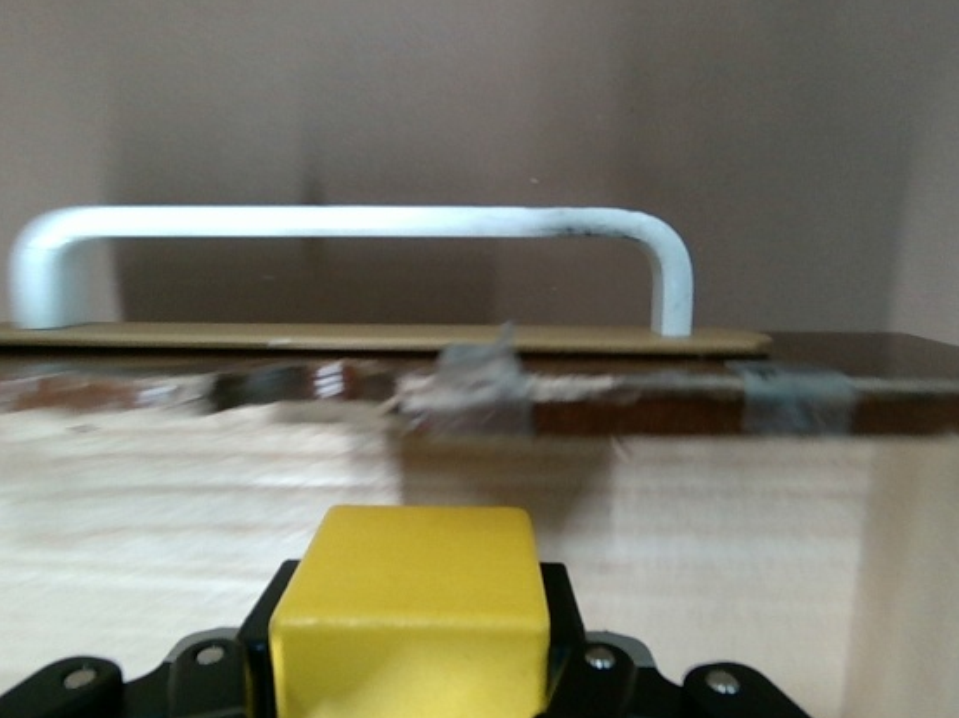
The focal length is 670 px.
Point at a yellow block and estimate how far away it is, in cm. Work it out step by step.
Position in the image: (411, 616)
Opposite edges: (272, 637), (547, 637)
Size in pixels = 547 - 272 = 275 px
Physical size ≈ 4.9 cm
Depth = focal length · physical size / size in pixels = 670 · 4.9 / 275 = 11.9 cm
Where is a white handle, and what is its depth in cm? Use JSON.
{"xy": [49, 275], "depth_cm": 16.8}
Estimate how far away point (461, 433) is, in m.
0.131
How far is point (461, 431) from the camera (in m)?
0.131
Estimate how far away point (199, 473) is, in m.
0.207
